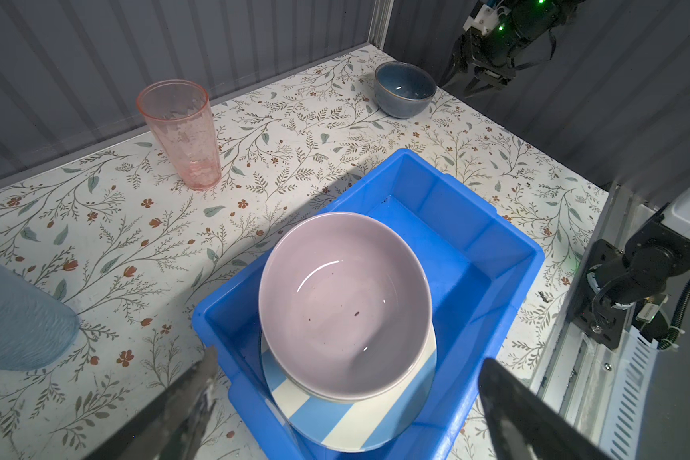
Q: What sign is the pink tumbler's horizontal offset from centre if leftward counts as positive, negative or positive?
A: positive
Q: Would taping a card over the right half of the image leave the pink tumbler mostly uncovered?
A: yes
